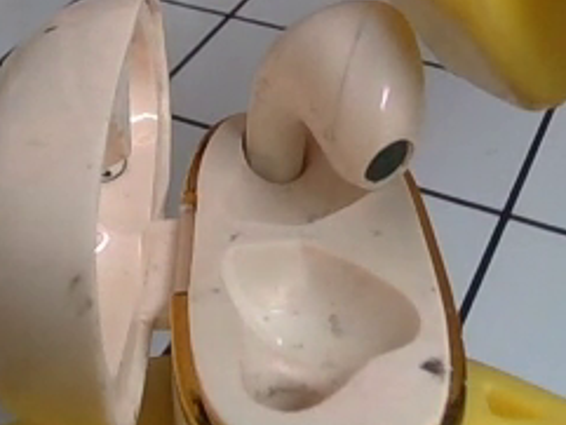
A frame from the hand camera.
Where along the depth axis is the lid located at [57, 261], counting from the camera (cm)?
5.8 cm.

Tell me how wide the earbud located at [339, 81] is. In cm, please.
1.6 cm or so.

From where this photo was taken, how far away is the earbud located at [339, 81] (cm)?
8.3 cm from the camera.

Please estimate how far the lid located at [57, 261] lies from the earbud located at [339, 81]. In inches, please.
I'd say 1.3 in.

